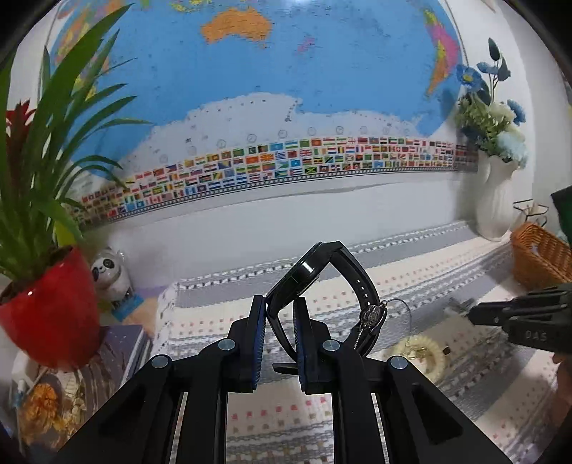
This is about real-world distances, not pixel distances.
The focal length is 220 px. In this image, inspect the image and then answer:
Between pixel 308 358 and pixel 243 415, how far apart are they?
135mm

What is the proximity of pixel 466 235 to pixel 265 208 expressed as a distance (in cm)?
39.7

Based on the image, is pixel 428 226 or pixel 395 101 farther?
pixel 428 226

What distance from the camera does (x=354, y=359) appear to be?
0.068m

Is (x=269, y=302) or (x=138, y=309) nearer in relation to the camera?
(x=269, y=302)

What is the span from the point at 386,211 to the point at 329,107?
19.2 cm

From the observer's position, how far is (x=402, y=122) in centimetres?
27.7

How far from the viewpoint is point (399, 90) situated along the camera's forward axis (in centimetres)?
25.2

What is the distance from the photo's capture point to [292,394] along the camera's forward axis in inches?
6.36

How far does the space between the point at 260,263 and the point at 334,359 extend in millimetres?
273

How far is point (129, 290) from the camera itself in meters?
0.301

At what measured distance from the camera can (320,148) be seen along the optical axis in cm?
28.3

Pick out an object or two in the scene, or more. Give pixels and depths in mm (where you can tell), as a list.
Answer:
- black wristwatch (314, 271): 114 mm
- striped cloth (286, 421): 138 mm
- thin chain (373, 315)
- red plant pot (50, 306)

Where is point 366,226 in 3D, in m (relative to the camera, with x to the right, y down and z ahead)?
(0.141, -0.029, 0.345)

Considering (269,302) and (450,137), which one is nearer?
(269,302)

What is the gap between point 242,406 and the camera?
0.508 ft

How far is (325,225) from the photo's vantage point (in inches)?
13.13

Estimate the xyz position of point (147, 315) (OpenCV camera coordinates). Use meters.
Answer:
(-0.198, 0.106, 0.272)
